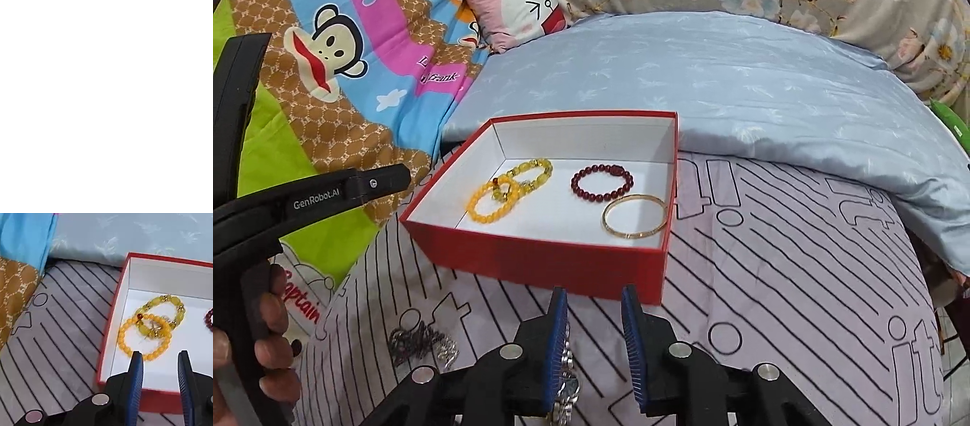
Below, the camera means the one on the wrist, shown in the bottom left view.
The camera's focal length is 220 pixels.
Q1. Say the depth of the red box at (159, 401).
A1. 18.0 cm

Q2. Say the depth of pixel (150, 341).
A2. 26.7 cm

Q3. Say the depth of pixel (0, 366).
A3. 25.0 cm

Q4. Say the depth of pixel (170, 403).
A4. 17.9 cm

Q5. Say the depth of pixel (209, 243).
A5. 34.7 cm

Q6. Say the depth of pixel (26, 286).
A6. 33.1 cm

